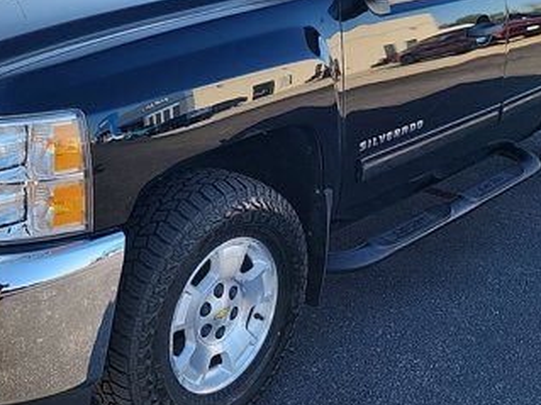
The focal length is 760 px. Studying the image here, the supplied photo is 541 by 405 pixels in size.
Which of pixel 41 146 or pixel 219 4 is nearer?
pixel 41 146

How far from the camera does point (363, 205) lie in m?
3.24

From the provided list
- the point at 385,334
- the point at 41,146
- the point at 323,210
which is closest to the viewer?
the point at 41,146

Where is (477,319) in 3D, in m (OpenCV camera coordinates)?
(0.89, 0.50, 3.51)

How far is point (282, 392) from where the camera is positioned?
2.87 metres

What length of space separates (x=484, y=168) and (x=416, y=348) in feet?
8.28

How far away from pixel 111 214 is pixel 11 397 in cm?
53

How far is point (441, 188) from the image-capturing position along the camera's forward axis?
468cm

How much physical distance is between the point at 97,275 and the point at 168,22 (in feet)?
2.63

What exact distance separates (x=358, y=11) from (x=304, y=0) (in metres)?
0.27

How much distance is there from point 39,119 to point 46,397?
742mm

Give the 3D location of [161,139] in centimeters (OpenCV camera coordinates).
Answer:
(-30, -17, 207)

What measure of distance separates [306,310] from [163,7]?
1.65 metres

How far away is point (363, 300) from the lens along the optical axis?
3.60 metres

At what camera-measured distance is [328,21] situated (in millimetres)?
2605

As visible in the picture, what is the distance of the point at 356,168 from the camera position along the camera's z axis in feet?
9.72

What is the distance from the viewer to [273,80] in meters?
2.38

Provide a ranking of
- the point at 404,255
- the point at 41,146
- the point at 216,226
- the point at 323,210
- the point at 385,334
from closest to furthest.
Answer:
the point at 41,146 → the point at 216,226 → the point at 323,210 → the point at 385,334 → the point at 404,255

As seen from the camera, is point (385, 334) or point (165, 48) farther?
point (385, 334)

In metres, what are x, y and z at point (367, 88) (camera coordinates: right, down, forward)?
(0.35, -0.42, 2.83)

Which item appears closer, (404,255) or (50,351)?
(50,351)

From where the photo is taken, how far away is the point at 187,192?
224 cm

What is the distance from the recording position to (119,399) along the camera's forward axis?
2.24 metres
